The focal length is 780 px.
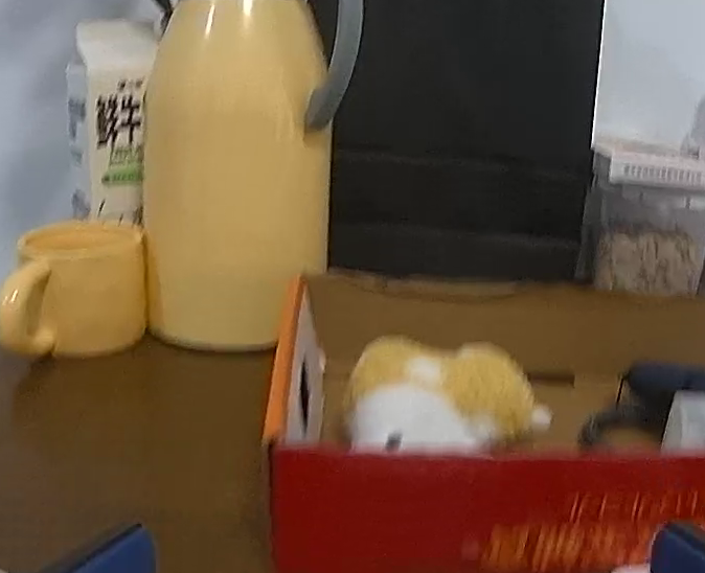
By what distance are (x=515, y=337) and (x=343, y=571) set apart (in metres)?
0.25

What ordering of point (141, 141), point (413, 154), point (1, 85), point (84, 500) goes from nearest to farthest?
point (84, 500), point (141, 141), point (413, 154), point (1, 85)

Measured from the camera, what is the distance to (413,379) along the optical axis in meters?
0.39

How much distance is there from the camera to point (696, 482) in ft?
0.96

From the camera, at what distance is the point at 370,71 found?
0.65 m

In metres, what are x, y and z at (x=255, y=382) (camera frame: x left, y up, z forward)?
(0.064, -0.062, 0.508)

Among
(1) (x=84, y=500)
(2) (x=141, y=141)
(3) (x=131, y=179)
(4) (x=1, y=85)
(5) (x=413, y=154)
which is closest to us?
(1) (x=84, y=500)

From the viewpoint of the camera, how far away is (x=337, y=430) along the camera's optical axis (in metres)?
0.45

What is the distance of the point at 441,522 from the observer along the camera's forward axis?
295 mm

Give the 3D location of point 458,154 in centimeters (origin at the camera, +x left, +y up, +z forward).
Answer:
(-9.0, 11.4, 66.0)

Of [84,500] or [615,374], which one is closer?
[84,500]

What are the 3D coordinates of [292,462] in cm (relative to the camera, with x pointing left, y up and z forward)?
(2.3, -6.5, 28.5)

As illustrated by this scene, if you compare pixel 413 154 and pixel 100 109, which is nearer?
pixel 100 109

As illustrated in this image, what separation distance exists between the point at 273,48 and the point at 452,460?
13.10 inches

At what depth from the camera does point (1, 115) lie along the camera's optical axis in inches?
30.50

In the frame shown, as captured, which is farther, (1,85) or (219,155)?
(1,85)

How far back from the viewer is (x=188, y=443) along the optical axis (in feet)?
1.40

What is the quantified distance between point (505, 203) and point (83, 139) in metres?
0.36

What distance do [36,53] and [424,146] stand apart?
42.7cm

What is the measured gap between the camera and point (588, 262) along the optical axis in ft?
2.29

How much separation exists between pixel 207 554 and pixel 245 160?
0.909ft

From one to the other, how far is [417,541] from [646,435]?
0.659 feet

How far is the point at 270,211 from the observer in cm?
53.4
